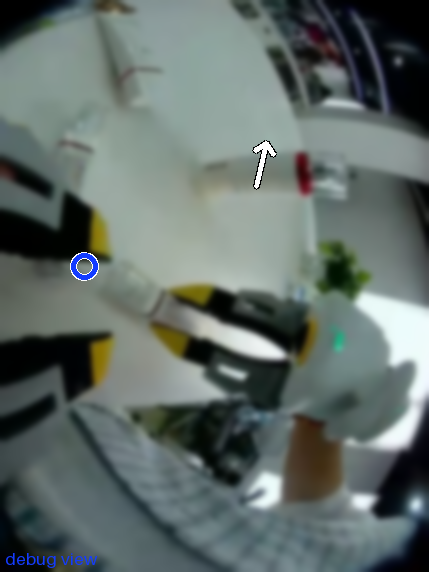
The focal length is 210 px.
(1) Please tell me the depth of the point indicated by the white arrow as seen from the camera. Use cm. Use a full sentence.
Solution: In camera coordinates, the point indicated by the white arrow has a depth of 38.7 cm.
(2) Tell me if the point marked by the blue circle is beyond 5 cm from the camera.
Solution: Yes.
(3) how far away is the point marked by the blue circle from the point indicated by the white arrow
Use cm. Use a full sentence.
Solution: The segment joining the point indicated by the white arrow and the point marked by the blue circle has a length of 47.0 cm.
